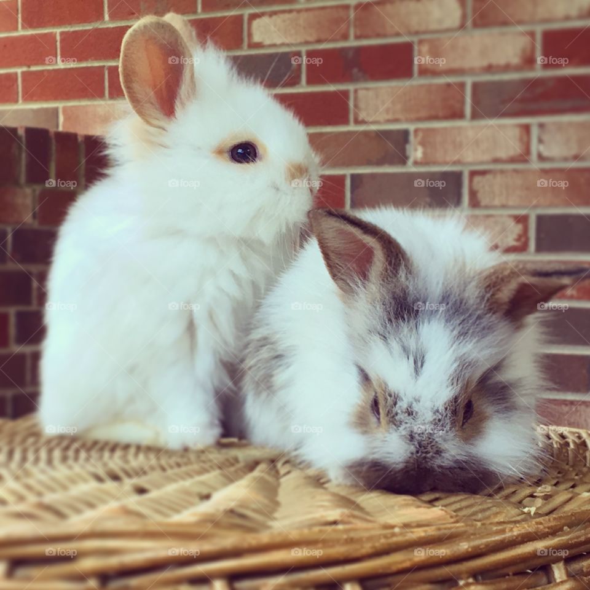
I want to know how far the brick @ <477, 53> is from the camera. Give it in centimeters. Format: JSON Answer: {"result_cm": 161.6}
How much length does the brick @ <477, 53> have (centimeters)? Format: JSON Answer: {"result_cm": 19.5}
